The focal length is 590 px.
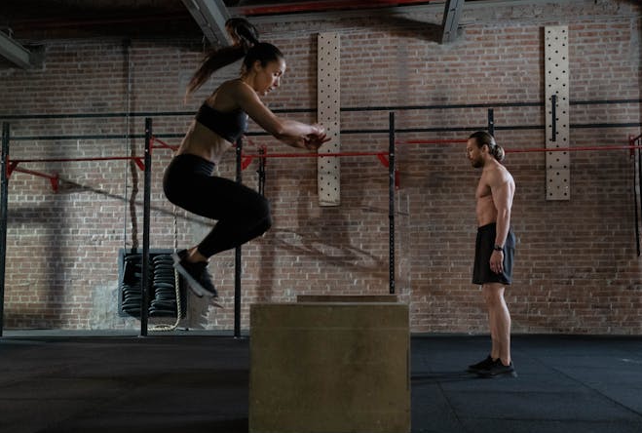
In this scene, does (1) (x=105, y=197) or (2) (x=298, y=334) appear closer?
(2) (x=298, y=334)

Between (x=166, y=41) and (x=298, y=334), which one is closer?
(x=298, y=334)

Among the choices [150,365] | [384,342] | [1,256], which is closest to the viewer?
[384,342]

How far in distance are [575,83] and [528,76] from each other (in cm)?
48

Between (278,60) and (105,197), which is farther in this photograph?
(105,197)

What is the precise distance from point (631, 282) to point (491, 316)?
3.12m

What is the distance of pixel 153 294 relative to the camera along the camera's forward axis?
6.41m

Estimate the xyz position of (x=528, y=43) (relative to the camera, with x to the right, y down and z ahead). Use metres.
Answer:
(2.23, -1.86, 6.24)

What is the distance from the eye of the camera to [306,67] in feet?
21.4

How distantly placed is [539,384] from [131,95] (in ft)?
17.8

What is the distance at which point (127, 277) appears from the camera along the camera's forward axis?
644 cm

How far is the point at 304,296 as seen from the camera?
136 inches

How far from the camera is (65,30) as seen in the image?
6.94 meters

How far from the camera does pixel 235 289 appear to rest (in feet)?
19.0

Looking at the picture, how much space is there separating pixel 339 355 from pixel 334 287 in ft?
13.2

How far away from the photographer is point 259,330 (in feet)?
7.55

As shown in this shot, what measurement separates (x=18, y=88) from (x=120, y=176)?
1675mm

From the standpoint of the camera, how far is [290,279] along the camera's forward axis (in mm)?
6320

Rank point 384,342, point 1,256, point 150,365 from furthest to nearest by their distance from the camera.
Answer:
point 1,256
point 150,365
point 384,342

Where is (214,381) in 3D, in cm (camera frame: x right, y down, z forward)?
(-62, 97, 346)

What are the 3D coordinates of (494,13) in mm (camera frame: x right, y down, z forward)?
(1885, -2207, 6316)

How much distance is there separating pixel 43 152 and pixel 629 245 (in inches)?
257

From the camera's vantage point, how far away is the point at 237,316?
5722 mm
